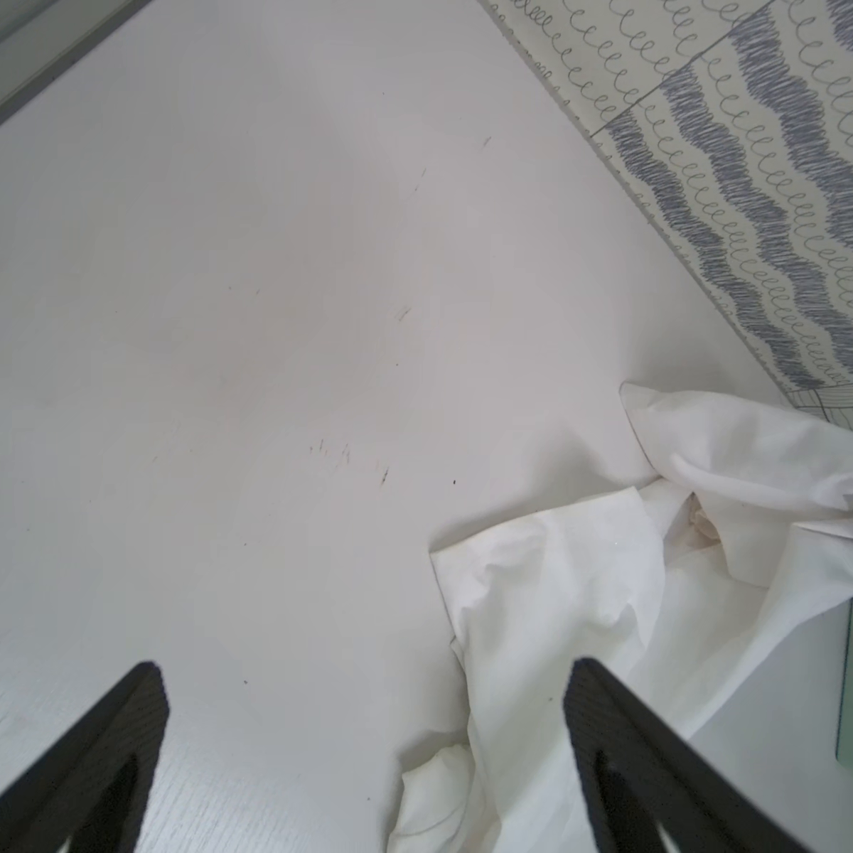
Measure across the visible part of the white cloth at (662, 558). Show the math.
Real span ~ 41.2 cm
Opposite edges: (399, 812), (810, 417)
Apparent span = sqrt((810 - 399)**2 + (812 - 417)**2) = 570 px
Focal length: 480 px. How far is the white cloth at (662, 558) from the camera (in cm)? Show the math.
Depth = focal length * real span / apparent span = 480 * 41.2 / 570 = 34.7 cm
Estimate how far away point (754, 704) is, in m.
0.451
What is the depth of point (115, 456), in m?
0.246
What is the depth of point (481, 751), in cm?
30.6
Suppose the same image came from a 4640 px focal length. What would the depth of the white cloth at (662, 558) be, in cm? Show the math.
Depth = focal length * real span / apparent span = 4640 * 41.2 / 570 = 335.4 cm
